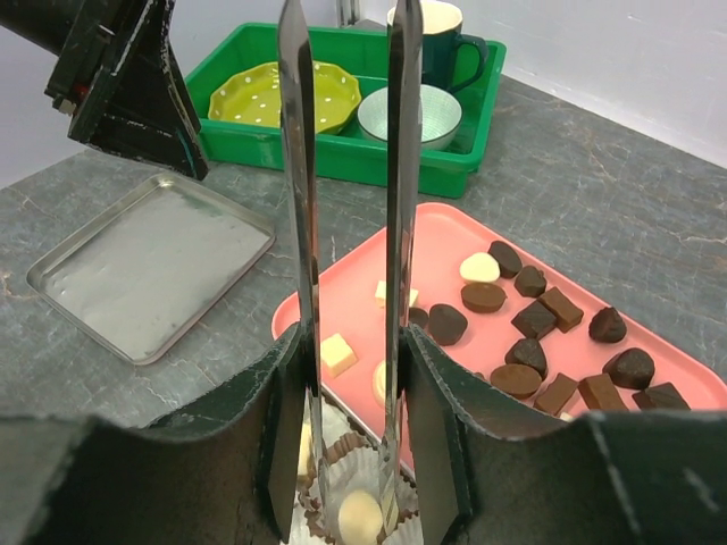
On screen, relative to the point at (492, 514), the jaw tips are higher.
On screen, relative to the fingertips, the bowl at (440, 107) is higher.
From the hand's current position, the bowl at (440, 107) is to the right.
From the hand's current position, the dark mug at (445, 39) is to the right.
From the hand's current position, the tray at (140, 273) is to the left.
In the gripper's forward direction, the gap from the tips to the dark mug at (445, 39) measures 0.416 m.
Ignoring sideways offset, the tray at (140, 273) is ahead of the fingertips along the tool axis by 0.200 m.
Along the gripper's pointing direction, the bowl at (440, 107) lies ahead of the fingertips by 0.377 m.
